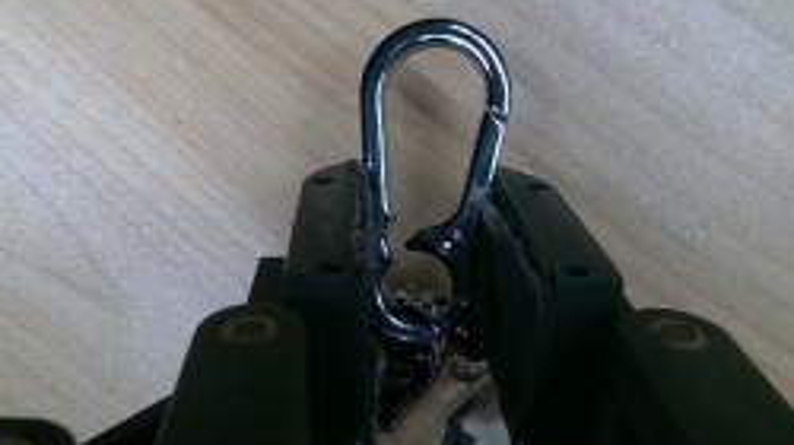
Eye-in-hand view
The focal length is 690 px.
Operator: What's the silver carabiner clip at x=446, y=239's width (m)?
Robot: 0.016
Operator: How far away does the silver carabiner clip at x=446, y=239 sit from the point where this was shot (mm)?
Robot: 96
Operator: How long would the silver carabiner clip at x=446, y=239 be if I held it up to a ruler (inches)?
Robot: 1.7
